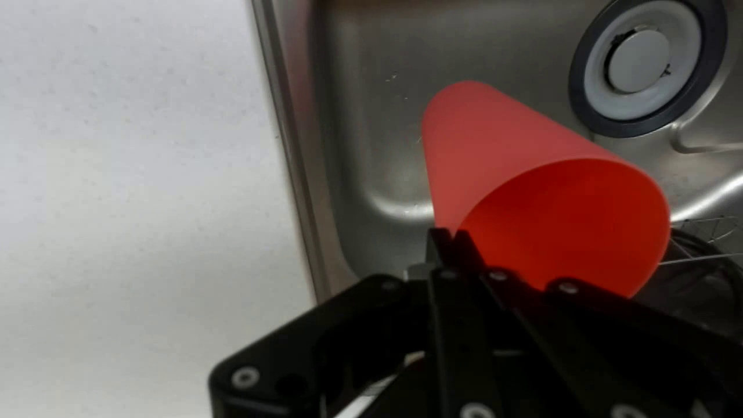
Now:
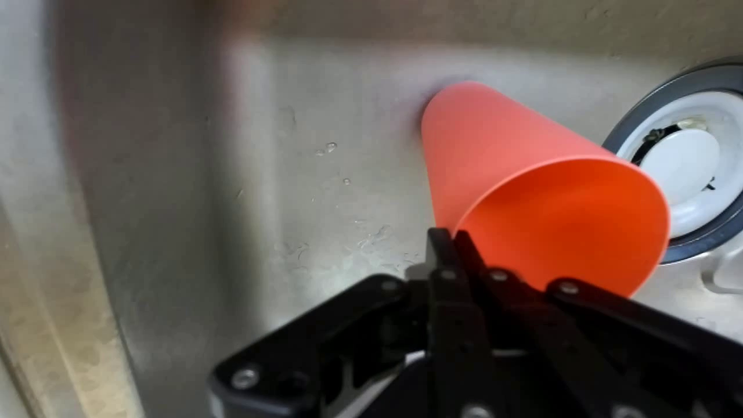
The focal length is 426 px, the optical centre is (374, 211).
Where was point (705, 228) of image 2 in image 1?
[669, 103]
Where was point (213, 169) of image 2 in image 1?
[329, 95]
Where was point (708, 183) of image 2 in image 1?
[665, 70]
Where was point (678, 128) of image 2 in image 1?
[634, 31]
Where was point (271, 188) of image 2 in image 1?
[360, 107]
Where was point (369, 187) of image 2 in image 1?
[421, 100]
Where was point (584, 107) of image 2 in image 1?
[559, 25]
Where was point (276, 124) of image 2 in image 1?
[360, 64]
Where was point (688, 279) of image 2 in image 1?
[660, 146]
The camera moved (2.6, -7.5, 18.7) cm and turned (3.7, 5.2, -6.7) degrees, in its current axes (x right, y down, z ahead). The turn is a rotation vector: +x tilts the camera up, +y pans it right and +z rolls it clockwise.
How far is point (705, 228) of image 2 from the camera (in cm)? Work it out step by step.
In image 1: (669, 103)
Lens distortion: small
Without the rotation = (669, 103) rotated by (-3.7, -5.2, 6.7) degrees = (620, 167)
Parallax in x = 620 − 705 = -85 px
Pixels from centre = 620 − 374 = 246 px
Depth = (focal length × move right − pixels from centre × move ahead) ÷ parallax = (426 × 2.6 − 246 × 18.7) ÷ (-85) = (1107.6 − 4600.2) ÷ (-85) = -3492.6 ÷ (-85) = 41.1 cm
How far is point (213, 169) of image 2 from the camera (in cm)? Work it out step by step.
In image 1: (329, 95)
Lens distortion: small
Without the rotation = (329, 95) rotated by (-3.7, -5.2, 6.7) degrees = (303, 116)
Parallax in x = 303 − 213 = 90 px
Pixels from centre = 303 − 374 = -71 px
Depth = (focal length × move right − pixels from centre × move ahead) ÷ parallax = (426 × 2.6 − (-71) × 18.7) ÷ 90 = (1107.6 − (-1327.7)) ÷ 90 = 2435.3 ÷ 90 = 27.1 cm
